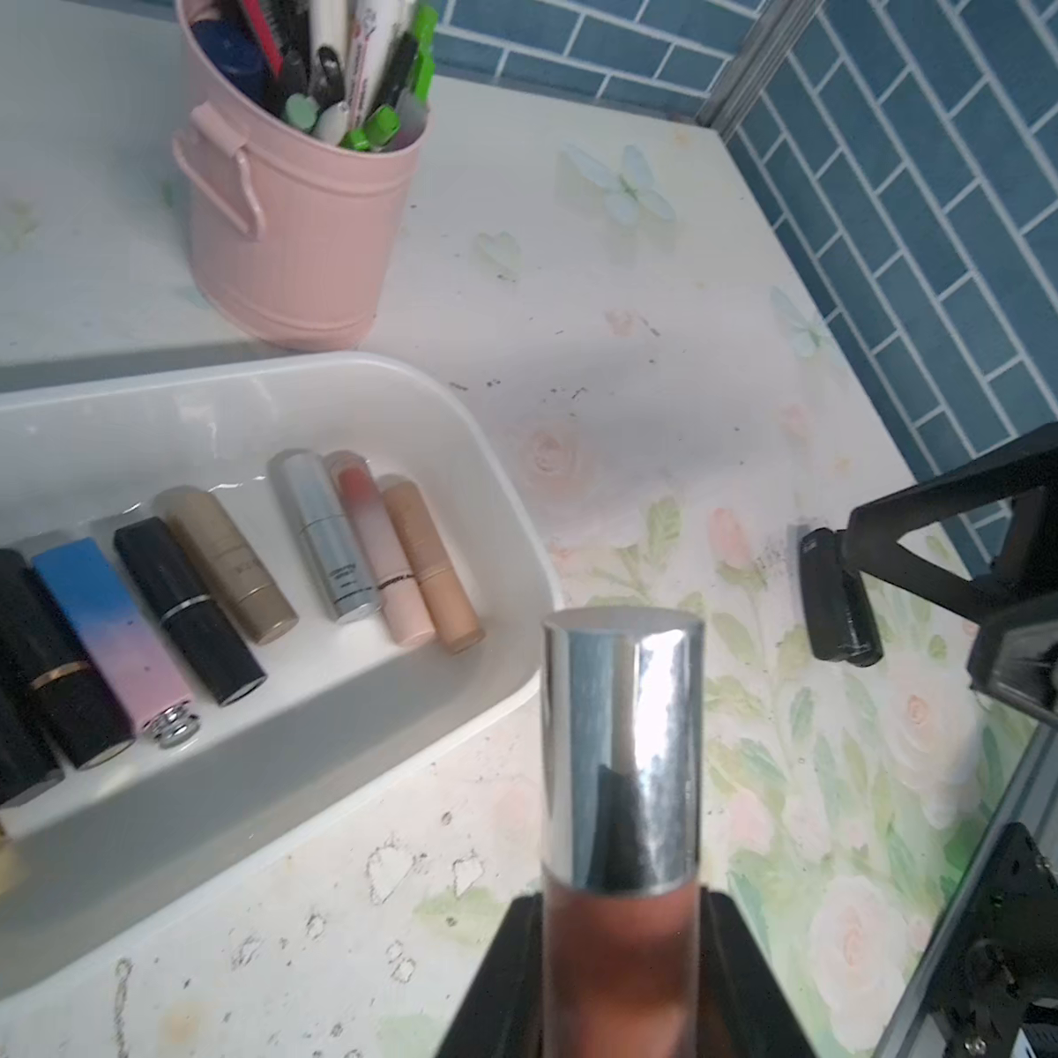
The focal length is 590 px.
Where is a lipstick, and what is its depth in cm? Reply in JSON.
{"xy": [364, 504], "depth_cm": 29.7}
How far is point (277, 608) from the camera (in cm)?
25.4
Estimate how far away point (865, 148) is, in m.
0.617
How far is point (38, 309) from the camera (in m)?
0.263
